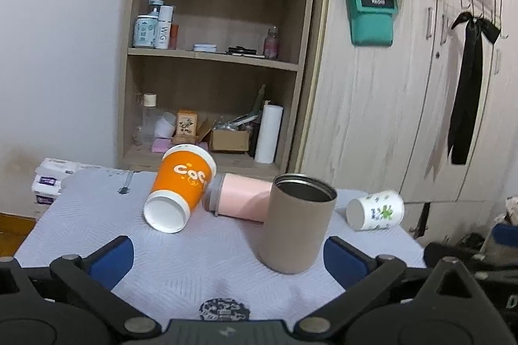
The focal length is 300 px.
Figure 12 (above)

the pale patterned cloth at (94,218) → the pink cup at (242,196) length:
0.22 meters
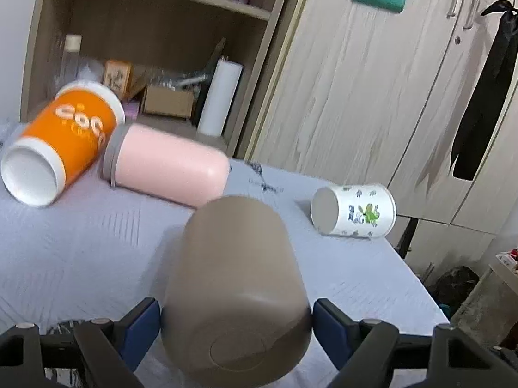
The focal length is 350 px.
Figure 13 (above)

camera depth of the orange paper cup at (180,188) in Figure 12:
0.40 meters
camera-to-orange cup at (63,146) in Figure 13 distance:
0.26 meters
